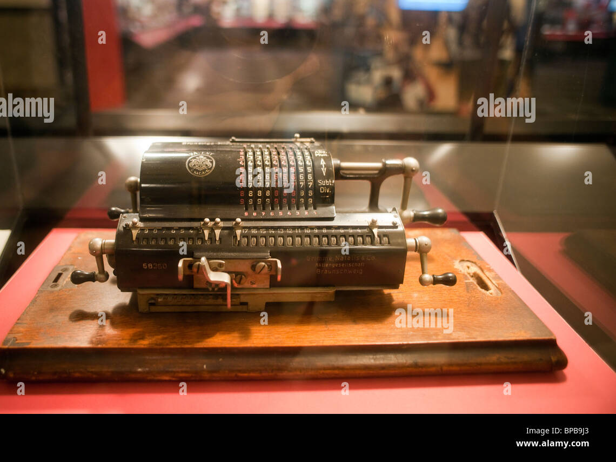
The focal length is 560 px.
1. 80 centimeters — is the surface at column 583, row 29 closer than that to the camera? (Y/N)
Y.
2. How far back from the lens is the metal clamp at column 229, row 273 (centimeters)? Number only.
49.8
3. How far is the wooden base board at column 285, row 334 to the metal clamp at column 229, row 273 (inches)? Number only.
2.9
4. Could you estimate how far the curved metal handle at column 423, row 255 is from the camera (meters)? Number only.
0.531
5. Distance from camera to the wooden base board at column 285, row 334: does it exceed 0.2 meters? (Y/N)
Y.
